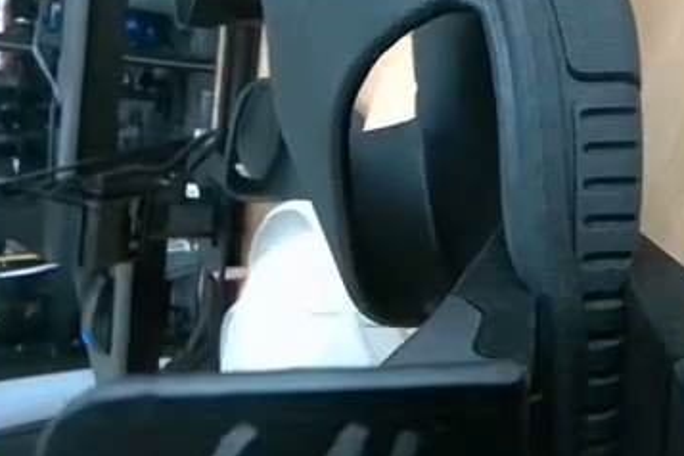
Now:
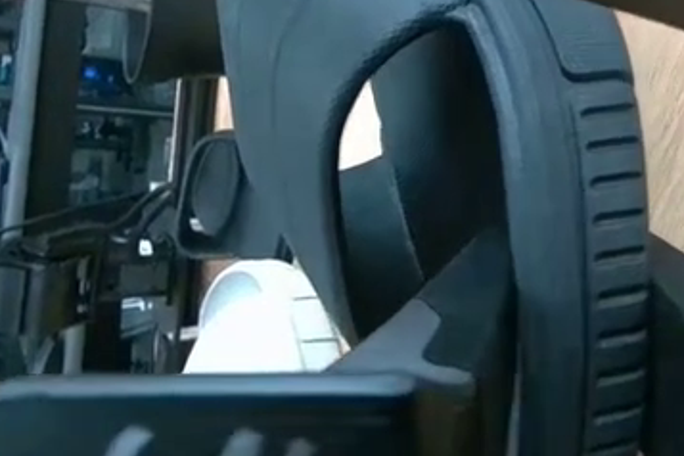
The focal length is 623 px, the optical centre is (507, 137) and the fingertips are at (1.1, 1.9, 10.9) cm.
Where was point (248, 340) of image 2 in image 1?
[300, 274]
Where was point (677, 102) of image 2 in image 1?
out of view
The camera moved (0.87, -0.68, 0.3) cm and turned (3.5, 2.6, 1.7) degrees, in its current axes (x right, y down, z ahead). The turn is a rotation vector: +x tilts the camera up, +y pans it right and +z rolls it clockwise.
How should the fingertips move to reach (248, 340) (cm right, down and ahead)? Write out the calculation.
Same point in image 1: (300, 274)
Lens distortion: small, but the point shifts too little to triangulate reliably
Depth by eye ≈ 26.7 cm
Right of the camera = (x - centre x) * depth / focal length = (248 - 507) * 26.7 / 623 = -11.1 cm
Down from the camera = (y - centre y) * depth / focal length = (340 - 137) * 26.7 / 623 = 8.7 cm
Offset = (right, down, depth) - fingertips = (-11.1, 8.7, 26.7) - (1.1, 1.9, 10.9) = (-12.2, 6.8, 15.8) cm
Would closing now pinch that exact spot? no
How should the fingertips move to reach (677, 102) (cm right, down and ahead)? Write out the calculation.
Same point in image 1: out of view, so can't triangulate
Depth by eye ≈ 19.5 cm
Right of the camera = (x - centre x) * depth / focal length = (677 - 507) * 19.5 / 623 = 5.3 cm
Down from the camera = (y - centre y) * depth / focal length = (102 - 137) * 19.5 / 623 = -1.1 cm
Offset = (right, down, depth) - fingertips = (5.3, -1.1, 19.5) - (1.1, 1.9, 10.9) = (4.2, -3.0, 8.6) cm
Would closing now pinch that exact spot? no
